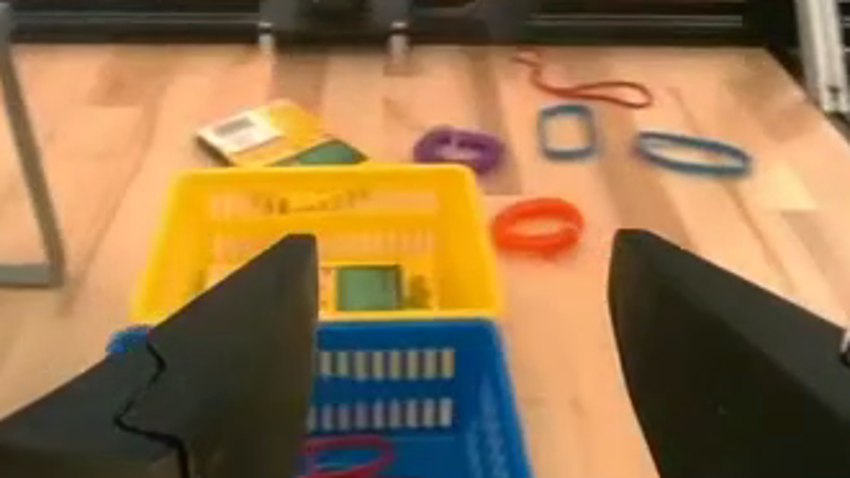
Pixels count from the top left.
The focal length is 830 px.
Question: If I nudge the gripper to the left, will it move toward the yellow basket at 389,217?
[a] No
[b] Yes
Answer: [b]

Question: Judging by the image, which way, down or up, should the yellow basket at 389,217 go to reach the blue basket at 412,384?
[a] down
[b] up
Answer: [a]

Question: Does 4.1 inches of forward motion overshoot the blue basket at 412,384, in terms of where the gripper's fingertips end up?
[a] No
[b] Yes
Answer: [a]

